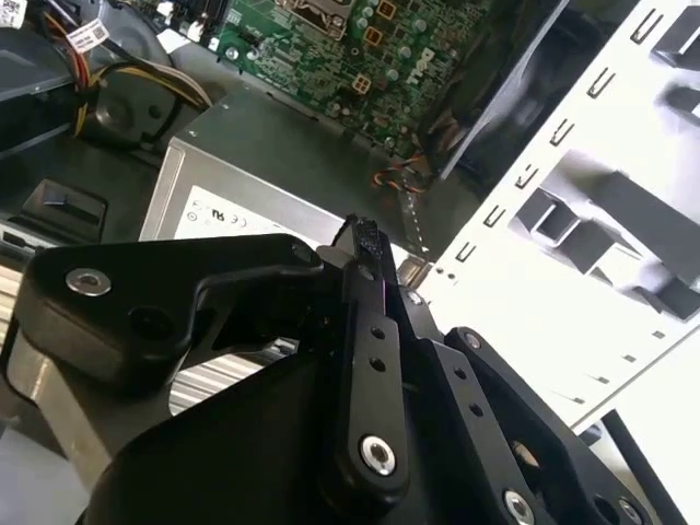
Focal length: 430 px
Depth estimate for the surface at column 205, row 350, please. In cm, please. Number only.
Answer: 9.2
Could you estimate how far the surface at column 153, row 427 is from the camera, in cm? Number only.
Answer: 6.0
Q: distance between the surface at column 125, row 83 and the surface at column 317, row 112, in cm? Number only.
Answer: 14.9
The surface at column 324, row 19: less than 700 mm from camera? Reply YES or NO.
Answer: YES
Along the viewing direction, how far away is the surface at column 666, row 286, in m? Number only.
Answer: 0.421
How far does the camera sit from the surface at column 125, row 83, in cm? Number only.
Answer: 32.8
